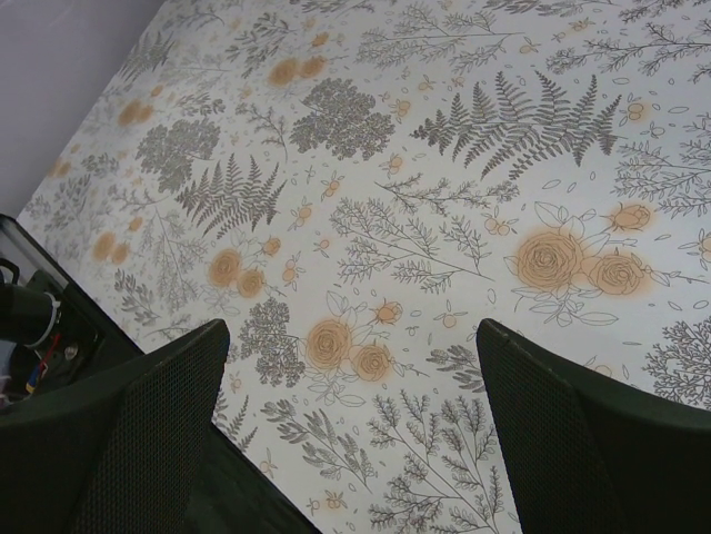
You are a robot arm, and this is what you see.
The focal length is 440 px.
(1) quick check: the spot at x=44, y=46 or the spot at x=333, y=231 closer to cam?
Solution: spot at x=333, y=231
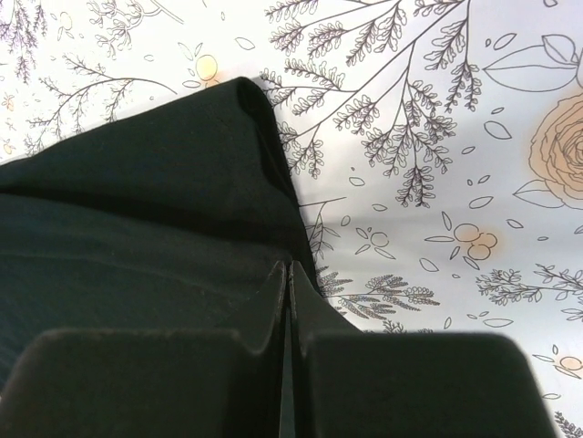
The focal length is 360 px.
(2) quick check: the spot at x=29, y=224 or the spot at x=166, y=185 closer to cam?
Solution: spot at x=166, y=185
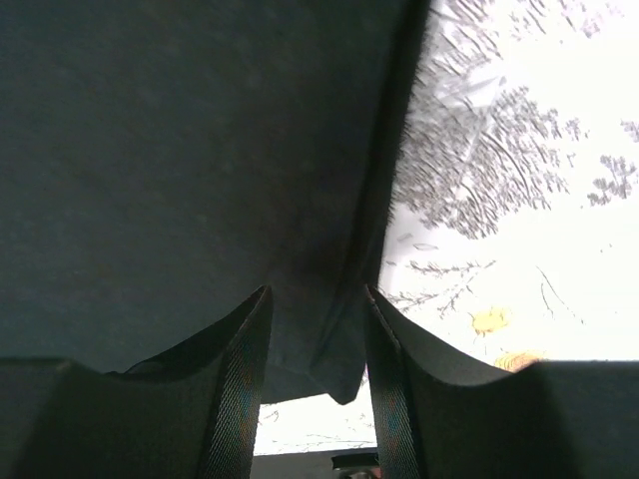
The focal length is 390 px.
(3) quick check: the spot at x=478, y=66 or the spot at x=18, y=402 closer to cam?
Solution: spot at x=18, y=402
